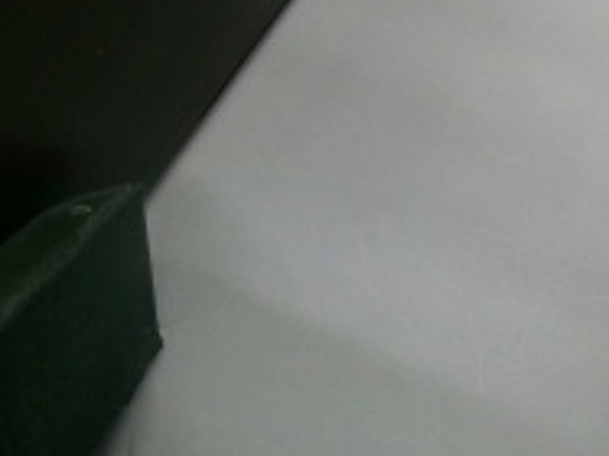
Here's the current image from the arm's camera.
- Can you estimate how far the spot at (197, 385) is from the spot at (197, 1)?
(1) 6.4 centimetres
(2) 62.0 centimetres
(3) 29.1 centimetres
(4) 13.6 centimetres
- (1) 6.4 centimetres
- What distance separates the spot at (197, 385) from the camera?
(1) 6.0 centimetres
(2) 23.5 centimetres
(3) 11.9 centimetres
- (3) 11.9 centimetres
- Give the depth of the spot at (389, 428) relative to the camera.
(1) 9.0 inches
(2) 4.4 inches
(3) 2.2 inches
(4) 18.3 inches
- (2) 4.4 inches
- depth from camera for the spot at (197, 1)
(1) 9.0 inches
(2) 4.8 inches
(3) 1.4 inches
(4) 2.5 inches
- (2) 4.8 inches
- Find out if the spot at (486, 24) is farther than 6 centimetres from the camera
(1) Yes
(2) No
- (1) Yes
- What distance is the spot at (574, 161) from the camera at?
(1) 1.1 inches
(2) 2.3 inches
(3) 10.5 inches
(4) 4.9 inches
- (4) 4.9 inches
